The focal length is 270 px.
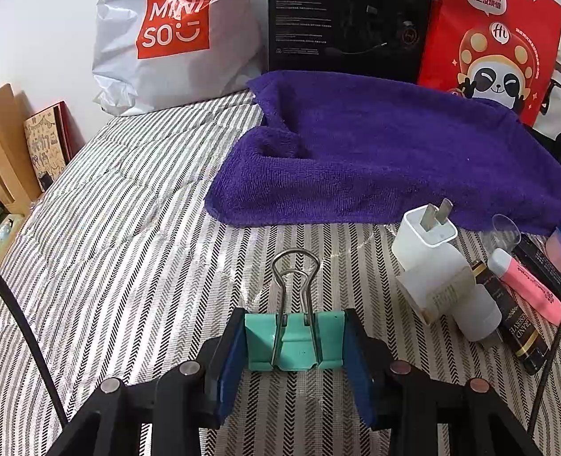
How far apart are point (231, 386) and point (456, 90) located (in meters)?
0.411

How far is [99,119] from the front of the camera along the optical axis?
0.479 meters

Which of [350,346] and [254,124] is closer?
[350,346]

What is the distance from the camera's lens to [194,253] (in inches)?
6.05

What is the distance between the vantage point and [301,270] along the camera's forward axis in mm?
144

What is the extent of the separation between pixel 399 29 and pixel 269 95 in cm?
21.6

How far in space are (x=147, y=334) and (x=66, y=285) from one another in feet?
0.263

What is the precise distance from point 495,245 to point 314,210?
0.135 meters

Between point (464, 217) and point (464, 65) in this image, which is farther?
point (464, 65)

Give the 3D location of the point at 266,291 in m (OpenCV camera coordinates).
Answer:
(-0.007, 0.032, 0.136)

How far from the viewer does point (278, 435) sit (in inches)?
3.44

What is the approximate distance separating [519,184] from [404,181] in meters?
0.186

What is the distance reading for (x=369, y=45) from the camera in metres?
0.285

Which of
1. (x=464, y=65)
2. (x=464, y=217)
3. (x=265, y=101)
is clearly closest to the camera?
(x=464, y=217)

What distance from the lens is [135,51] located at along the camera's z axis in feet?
0.772

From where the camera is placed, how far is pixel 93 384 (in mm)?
97

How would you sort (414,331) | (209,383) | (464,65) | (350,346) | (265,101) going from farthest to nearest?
(464,65) > (265,101) > (414,331) > (350,346) > (209,383)

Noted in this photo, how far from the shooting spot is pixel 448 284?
0.100 metres

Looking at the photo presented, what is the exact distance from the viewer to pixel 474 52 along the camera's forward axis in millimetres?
239

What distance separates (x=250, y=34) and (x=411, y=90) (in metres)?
0.212

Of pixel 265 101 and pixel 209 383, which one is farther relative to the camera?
pixel 265 101

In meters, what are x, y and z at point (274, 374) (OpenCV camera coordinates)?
(-0.003, 0.063, 0.106)

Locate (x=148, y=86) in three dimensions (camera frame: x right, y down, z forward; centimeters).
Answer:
(-16.3, -17.6, 27.5)
